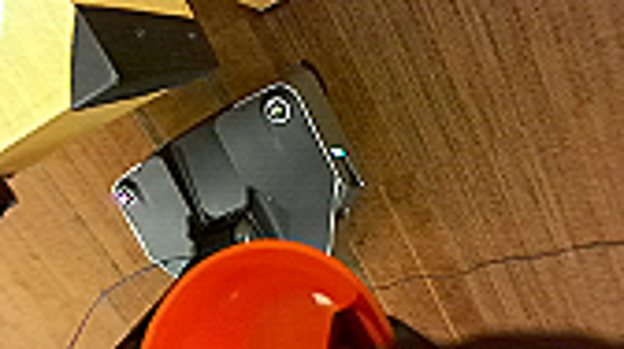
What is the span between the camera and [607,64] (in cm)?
78.2

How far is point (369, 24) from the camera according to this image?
880mm

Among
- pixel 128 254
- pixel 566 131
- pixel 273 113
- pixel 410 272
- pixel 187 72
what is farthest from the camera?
pixel 128 254

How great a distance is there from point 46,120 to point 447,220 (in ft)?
3.270

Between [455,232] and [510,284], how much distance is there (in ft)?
0.810

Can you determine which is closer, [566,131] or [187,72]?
[187,72]

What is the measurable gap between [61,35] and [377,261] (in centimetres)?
106.8

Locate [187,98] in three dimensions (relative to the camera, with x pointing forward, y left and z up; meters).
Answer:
(1.099, 0.405, 0.250)

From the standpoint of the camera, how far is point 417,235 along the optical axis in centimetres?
106.2

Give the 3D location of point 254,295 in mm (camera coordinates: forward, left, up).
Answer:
(130, 22, -47)

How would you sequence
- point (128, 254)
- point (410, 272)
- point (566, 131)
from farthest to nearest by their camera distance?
point (128, 254), point (410, 272), point (566, 131)

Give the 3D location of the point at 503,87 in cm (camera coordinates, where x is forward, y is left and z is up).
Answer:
(85.4, -48.9, 22.3)

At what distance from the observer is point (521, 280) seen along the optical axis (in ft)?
3.376

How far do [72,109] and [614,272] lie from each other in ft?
4.259

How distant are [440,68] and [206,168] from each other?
66.2 centimetres

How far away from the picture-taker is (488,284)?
106.3 cm

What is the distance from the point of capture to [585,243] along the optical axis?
94.3 cm

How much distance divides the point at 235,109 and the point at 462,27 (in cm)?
59.0

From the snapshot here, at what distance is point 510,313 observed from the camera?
3.546ft

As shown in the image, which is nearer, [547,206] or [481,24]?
[481,24]

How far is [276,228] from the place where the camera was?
2.623 ft

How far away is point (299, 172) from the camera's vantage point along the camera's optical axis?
763 mm

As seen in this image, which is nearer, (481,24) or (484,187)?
(481,24)
